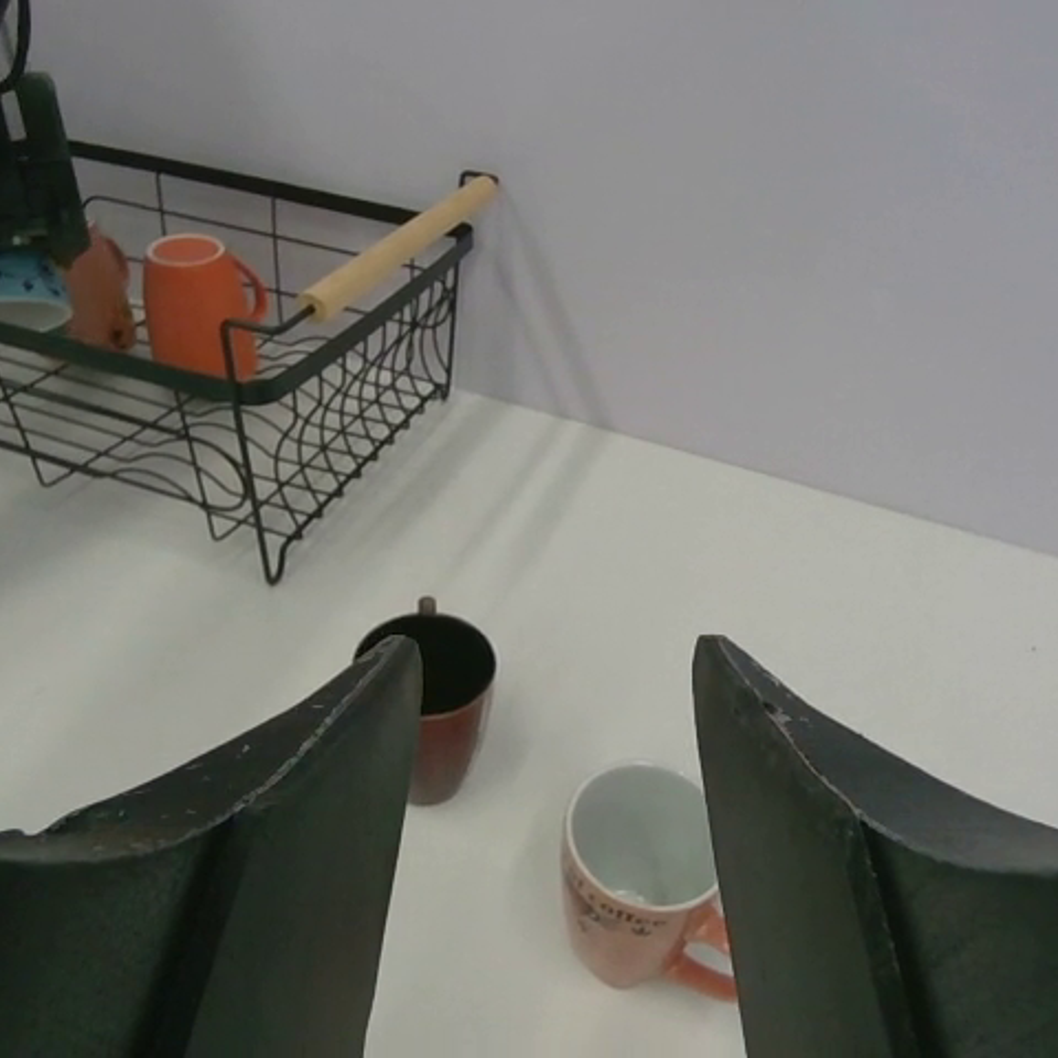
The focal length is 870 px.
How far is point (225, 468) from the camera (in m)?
0.651
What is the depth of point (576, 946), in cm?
37.6
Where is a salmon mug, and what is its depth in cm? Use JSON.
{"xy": [638, 854], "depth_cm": 39.4}
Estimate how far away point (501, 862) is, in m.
0.420
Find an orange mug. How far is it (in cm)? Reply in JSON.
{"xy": [192, 292], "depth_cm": 65.3}
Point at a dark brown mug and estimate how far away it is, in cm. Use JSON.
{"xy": [457, 655], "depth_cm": 43.4}
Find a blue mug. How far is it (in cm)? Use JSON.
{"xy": [16, 287], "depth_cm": 51.5}
